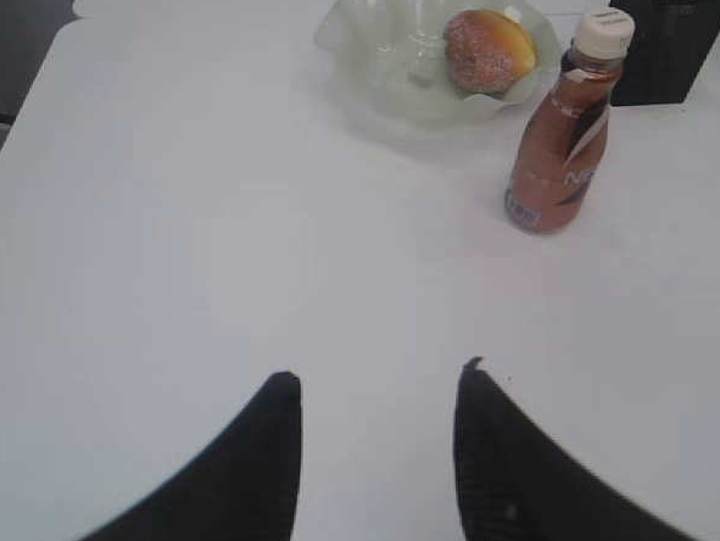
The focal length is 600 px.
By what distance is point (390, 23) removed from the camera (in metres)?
0.598

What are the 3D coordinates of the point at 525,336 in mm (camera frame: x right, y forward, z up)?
(113, 408, -45)

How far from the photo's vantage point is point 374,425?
1.210 ft

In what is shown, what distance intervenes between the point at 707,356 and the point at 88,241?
1.459 feet

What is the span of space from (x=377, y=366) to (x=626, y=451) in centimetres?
15.8

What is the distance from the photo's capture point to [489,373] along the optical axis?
0.391 meters

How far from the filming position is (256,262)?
1.458 ft

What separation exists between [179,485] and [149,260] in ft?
1.282

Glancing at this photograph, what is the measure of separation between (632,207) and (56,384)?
439 millimetres

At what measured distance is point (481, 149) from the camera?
0.522m

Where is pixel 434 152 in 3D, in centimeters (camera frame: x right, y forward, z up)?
(6.5, 51.9, 10.3)

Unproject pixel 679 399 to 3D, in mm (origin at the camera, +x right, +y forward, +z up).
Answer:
(201, 381, -81)

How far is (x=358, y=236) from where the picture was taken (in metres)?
0.461

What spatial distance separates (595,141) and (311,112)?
260mm

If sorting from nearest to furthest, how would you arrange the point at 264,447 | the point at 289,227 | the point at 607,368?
the point at 264,447, the point at 607,368, the point at 289,227

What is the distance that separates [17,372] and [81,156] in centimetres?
20.3

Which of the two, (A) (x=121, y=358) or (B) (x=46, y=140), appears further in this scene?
(B) (x=46, y=140)

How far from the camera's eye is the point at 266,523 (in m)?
0.089

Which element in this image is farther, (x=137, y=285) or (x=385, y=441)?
(x=137, y=285)

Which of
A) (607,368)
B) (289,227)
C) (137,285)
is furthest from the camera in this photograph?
(289,227)

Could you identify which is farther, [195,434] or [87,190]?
[87,190]

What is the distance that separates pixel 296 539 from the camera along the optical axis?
33.0 cm

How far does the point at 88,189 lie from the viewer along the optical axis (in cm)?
48.8
